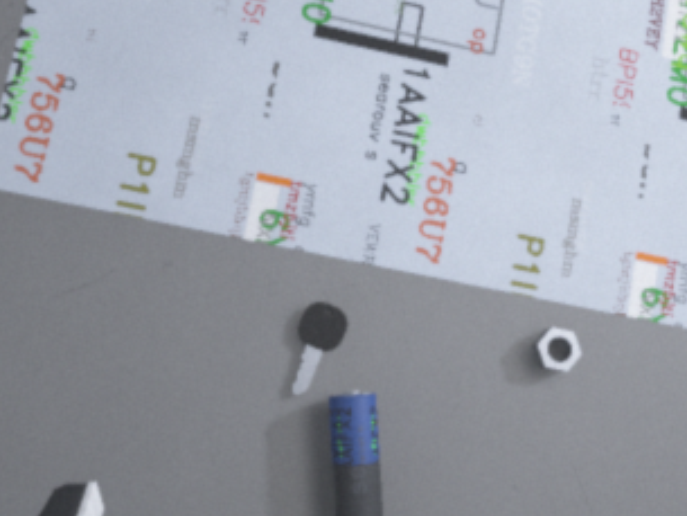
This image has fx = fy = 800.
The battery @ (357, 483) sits 29.2 cm from the camera.
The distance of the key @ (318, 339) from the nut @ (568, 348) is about 10.2 cm.
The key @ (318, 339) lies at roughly 31.4 cm from the camera.
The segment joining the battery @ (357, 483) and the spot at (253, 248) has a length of 10.1 cm.
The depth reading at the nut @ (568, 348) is 32.3 cm.
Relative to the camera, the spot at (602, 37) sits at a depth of 35.3 cm.
